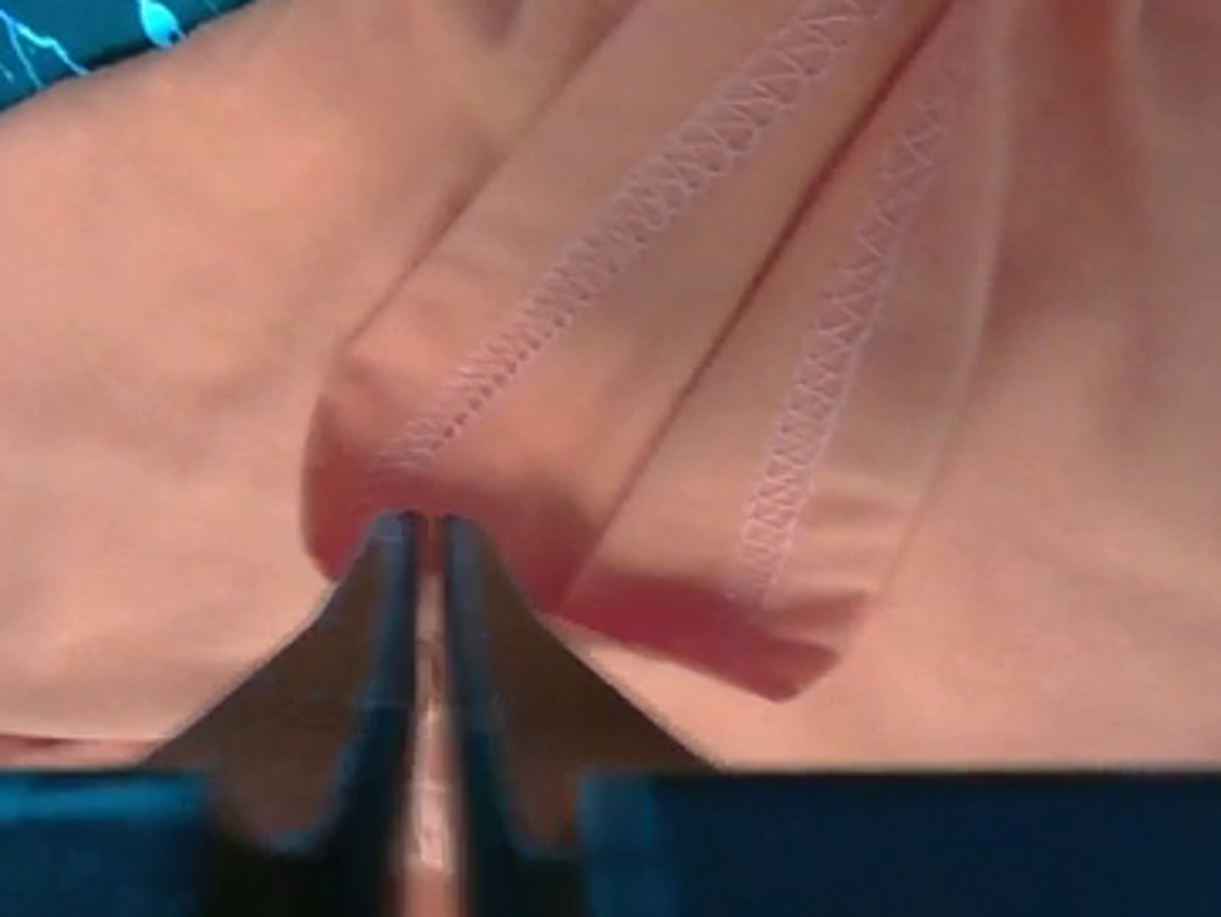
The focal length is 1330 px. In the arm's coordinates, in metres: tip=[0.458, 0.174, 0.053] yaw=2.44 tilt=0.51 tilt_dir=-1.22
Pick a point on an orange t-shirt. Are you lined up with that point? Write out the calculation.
Orange t-shirt: at (25, 396)
Spot straight below the gripper: (521, 413)
Gap right in the image ≈ -0.096 m
Gap up in the image ≈ -0.034 m
Image right, in the arm's axes = (cos(yaw), sin(yaw)) = (cos(2.44), sin(2.44)) = (-0.764, 0.645)
Image up, in the arm's axes = (-sin(yaw), cos(yaw)) = (-0.645, -0.764)
Move = gap right · image right + gap up · image up = -0.096 · (-0.764, 0.645) + (-0.034) · (-0.645, -0.764) = (0.095, -0.036) m
New position = tip + move = (0.458, 0.174) + (0.095, -0.036) = (0.553, 0.138) m
Distance to move = √(0.095² + (-0.036)²) = 0.102 m
Lined up (within 0.02 m)? 0.102 ≥ 0.02, so no
